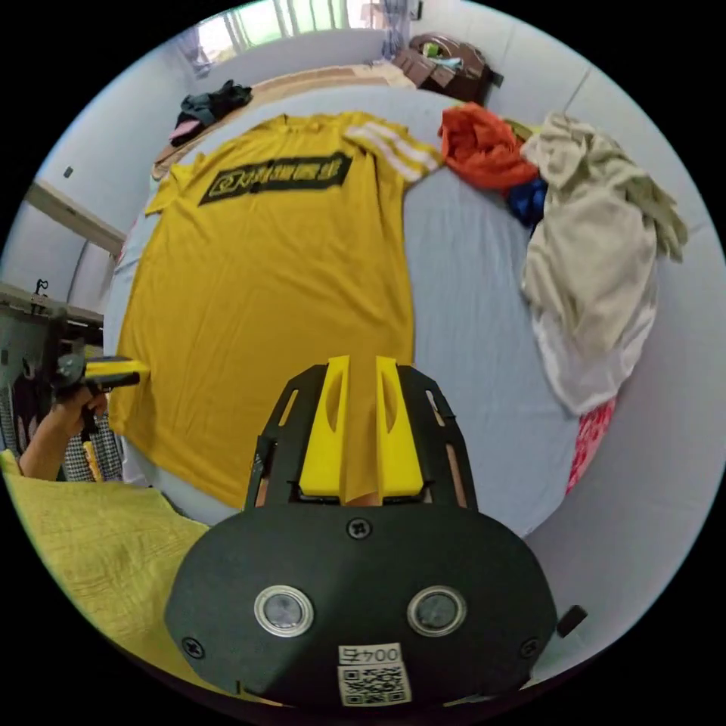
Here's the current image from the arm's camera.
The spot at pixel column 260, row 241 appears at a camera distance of 26.1 cm.
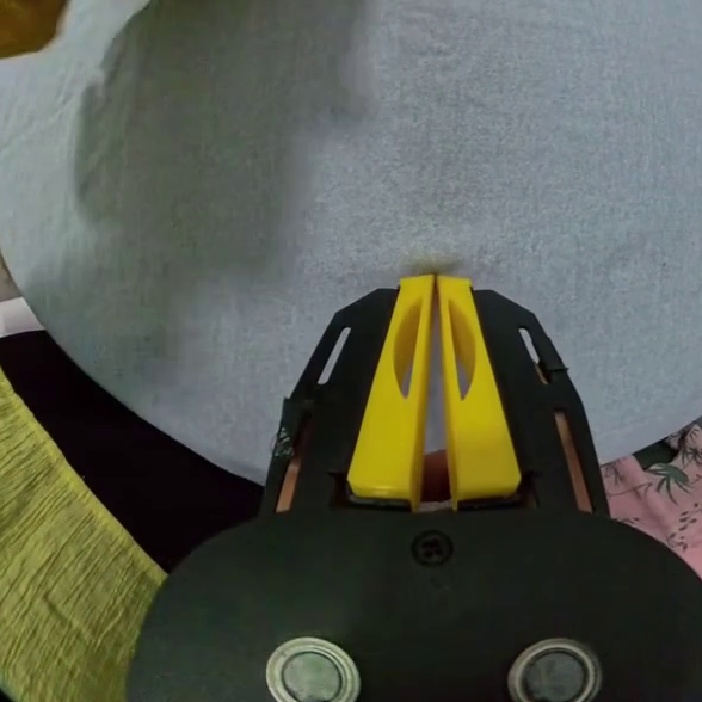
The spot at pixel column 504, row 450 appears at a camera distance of 6.4 cm.
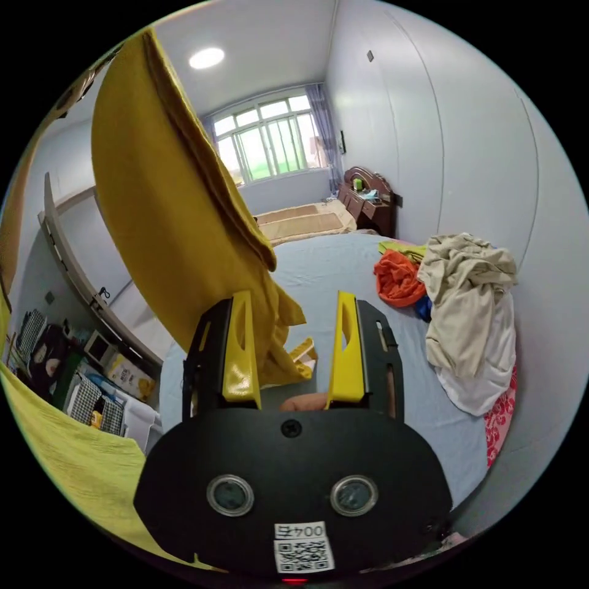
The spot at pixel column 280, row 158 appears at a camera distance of 279.8 cm.
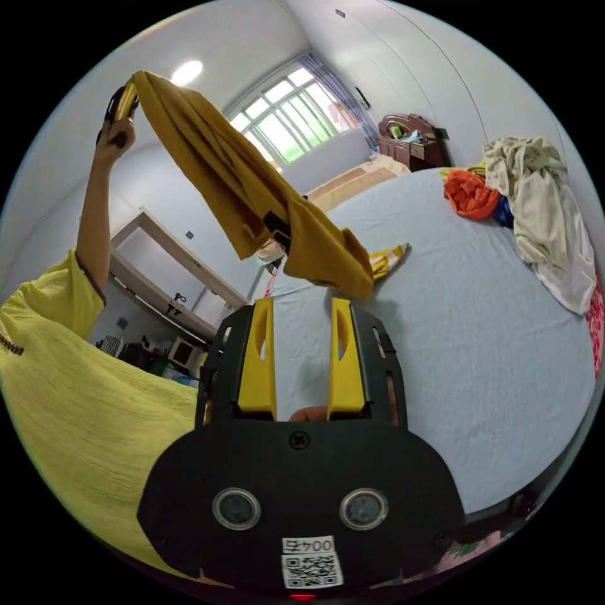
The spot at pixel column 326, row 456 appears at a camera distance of 4.0 cm.
